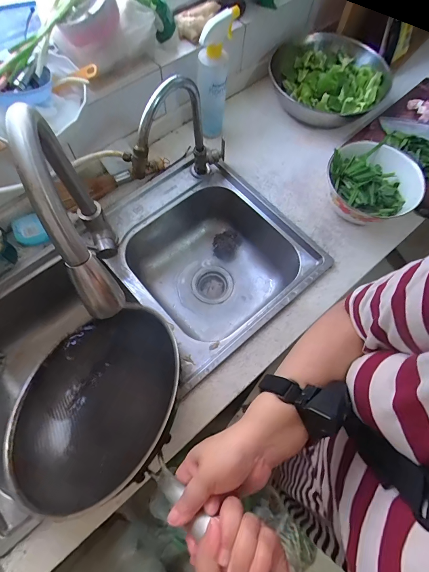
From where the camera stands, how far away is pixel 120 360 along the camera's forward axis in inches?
24.39

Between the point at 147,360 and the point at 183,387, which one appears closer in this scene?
the point at 183,387

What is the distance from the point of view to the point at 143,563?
0.87 m

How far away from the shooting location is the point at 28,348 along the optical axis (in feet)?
2.52

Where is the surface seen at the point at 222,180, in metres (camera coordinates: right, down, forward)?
(0.019, -0.260, 0.772)

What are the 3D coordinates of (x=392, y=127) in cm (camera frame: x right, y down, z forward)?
(47.0, -41.7, 83.4)

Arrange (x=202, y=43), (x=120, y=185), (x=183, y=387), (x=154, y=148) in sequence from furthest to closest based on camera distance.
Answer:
(x=154, y=148) → (x=120, y=185) → (x=202, y=43) → (x=183, y=387)

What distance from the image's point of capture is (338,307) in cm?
40.6

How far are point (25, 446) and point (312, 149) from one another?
3.296 ft

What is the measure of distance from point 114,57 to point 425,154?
73.9 centimetres

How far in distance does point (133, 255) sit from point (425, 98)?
0.90 m

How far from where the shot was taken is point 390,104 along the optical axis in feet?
2.77

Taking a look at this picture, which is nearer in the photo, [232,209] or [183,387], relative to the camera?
[183,387]

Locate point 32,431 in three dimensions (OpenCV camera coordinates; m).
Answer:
(-0.312, 0.250, 0.523)

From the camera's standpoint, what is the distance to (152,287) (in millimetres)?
801

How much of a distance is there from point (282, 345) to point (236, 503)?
1.121ft

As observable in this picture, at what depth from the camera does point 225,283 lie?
2.789 feet

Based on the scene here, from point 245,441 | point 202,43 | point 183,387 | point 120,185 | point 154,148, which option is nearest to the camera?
point 245,441

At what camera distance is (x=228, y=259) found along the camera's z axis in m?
0.86

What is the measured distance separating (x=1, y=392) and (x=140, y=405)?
342mm

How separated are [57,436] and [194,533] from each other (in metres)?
0.34

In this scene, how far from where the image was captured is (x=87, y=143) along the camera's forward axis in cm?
73.1

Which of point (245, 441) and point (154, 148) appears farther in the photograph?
point (154, 148)
